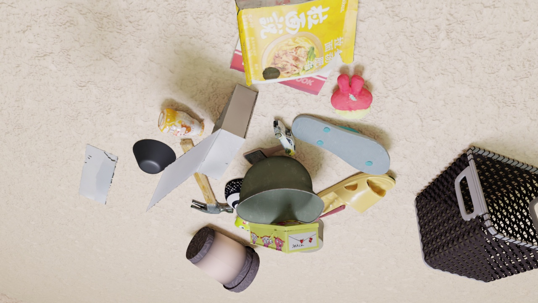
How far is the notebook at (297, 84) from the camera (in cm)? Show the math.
Edges: (233, 52), (323, 85)
Real size across the line of sight ~ 20.0 cm
Size in the image = sqrt((323 - 233)**2 + (85 - 52)**2) = 96 px
Focal length ~ 390 px
Distance from the camera = focal length * real size / size in the image = 390 * 20.0 / 96 = 81.2 cm
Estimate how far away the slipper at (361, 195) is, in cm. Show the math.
Edges: (323, 212), (392, 177)
Real size across the line of sight ~ 22.5 cm
Size in the image = sqrt((392 - 323)**2 + (212 - 177)**2) = 77 px
Distance from the camera = focal length * real size / size in the image = 390 * 22.5 / 77 = 114.0 cm
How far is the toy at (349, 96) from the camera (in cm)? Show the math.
Edges: (353, 74), (353, 119)
Real size across the line of sight ~ 9.8 cm
Size in the image = 119 - 74 = 45 px
Distance from the camera = focal length * real size / size in the image = 390 * 9.8 / 45 = 84.9 cm
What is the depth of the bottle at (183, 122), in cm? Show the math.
Edges: (158, 118), (203, 130)
Real size across the line of sight ~ 11.6 cm
Size in the image = sqrt((203 - 158)**2 + (130 - 118)**2) = 47 px
Distance from the camera = focal length * real size / size in the image = 390 * 11.6 / 47 = 96.3 cm
